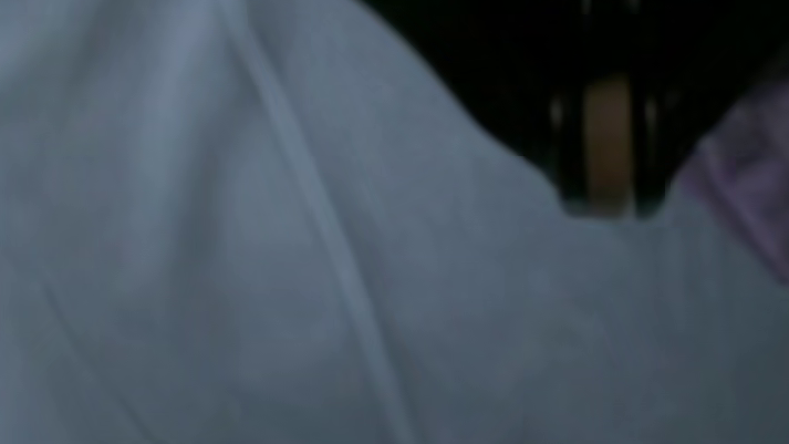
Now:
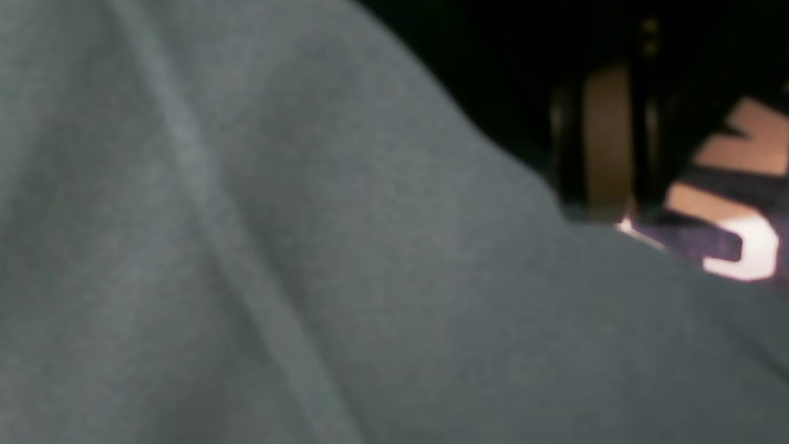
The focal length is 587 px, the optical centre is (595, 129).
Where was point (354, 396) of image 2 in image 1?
[302, 146]
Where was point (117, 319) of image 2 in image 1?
[160, 72]
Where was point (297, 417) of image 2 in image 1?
[267, 152]
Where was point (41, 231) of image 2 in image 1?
[115, 10]
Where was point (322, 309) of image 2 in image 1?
[283, 89]
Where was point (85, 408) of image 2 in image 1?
[139, 123]
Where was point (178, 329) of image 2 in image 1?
[197, 85]
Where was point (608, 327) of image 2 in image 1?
[465, 135]
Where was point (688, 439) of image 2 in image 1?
[511, 213]
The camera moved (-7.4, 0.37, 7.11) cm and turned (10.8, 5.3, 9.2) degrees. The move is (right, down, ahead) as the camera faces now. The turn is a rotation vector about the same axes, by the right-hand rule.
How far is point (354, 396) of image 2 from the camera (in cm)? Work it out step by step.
Same point in image 1: (302, 146)
Lens distortion: small
Corrected for the turn = (302, 146) rotated by (-10.8, -5.3, -9.2) degrees = (236, 318)
Disparity in x = 236 - 354 = -118 px
Pixels from centre = 236 - 595 = -359 px
Depth = (focal length × move right - pixels from centre × move ahead) / disparity = (587 × (-7.4) - (-359) × 7.11) / (-118) = (-4343.8 - (-2552.49)) / (-118) = -1791.31 / (-118) = 15.2 cm
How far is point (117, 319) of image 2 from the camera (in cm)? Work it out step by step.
Same point in image 1: (160, 72)
Lens distortion: too large to triangulate
Estimated depth ≈ 14.5 cm
